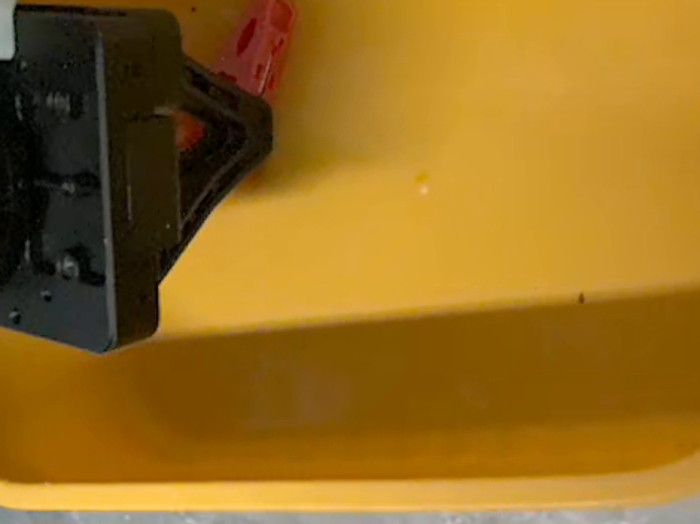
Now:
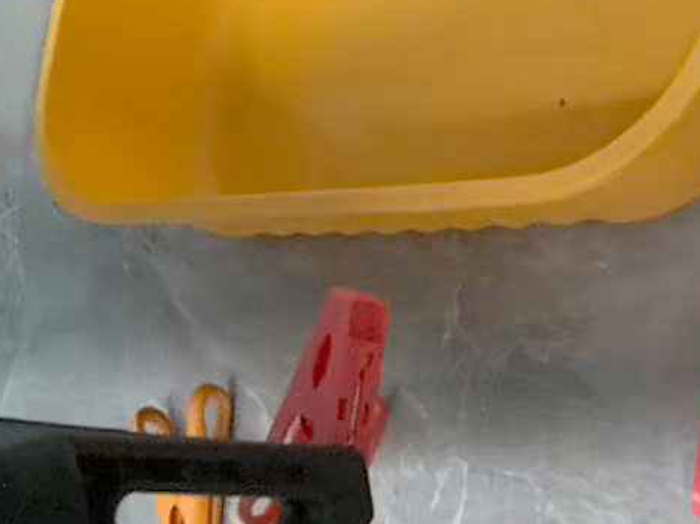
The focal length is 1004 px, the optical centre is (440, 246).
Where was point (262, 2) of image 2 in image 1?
hidden
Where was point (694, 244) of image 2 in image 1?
out of view
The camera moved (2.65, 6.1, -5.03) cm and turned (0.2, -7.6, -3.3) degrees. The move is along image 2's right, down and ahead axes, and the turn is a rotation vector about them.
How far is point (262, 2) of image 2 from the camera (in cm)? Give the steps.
In image 1: hidden, so can't triangulate
Depth: about 38.2 cm
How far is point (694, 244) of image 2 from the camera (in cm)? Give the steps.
In image 1: out of view, so can't triangulate
Depth: about 26.7 cm
